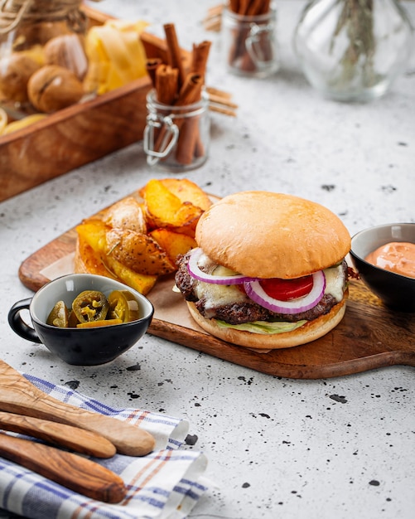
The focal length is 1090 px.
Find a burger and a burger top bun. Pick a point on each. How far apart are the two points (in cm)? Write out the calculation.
Burger: at (266, 270), depth: about 73.8 cm
Burger top bun: at (272, 235), depth: about 74.9 cm
Gap across the image: about 2.4 cm
Depth gap = 74.9 - 73.8 = 1.1 cm
Distance = sqrt(gap across the image^2 + depth gap^2) = sqrt(2.4^2 + 1.1^2) = 2.6 cm
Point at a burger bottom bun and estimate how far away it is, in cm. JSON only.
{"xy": [274, 339], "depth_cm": 75.5}
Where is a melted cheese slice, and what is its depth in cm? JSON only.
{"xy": [239, 296], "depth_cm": 75.3}
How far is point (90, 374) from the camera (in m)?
0.757
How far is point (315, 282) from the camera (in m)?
0.757
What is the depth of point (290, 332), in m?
0.755
